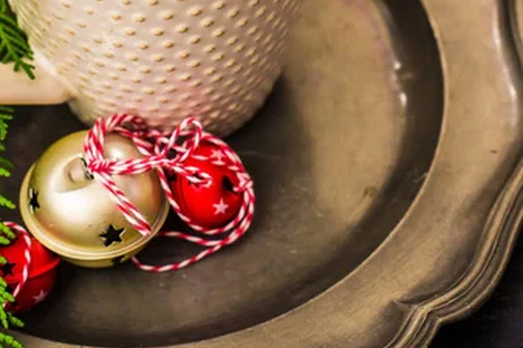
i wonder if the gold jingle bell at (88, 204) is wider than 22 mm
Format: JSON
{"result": true}
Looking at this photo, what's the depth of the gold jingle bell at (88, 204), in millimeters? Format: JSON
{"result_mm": 386}
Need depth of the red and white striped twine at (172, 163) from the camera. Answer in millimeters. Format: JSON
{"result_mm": 394}
